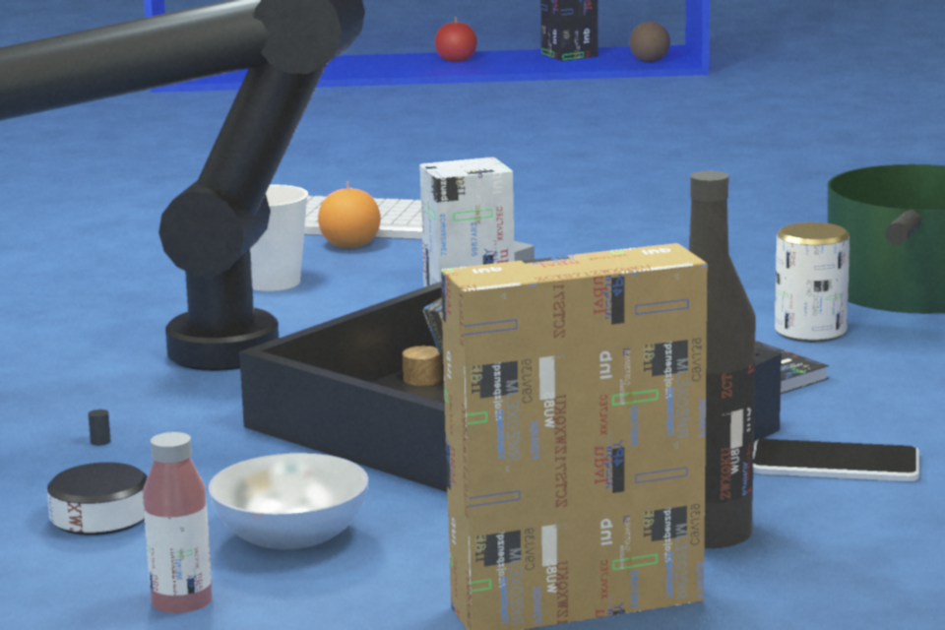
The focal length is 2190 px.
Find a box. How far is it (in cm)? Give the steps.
Position in the image: (466, 215)
Edge pixels: (421, 223), (513, 220)
Apparent size = sqrt((513 - 421)^2 + (223 - 220)^2) = 92 px
True size: about 9.9 cm
Depth = focal length * true size / apparent size = 2190 * 9.9 / 92 = 235.7 cm
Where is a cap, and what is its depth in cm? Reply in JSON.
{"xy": [99, 427], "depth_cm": 201.4}
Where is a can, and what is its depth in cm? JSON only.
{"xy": [96, 498], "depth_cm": 181.2}
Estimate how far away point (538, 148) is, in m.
3.086
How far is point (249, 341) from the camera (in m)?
2.208
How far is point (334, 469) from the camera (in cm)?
184.9
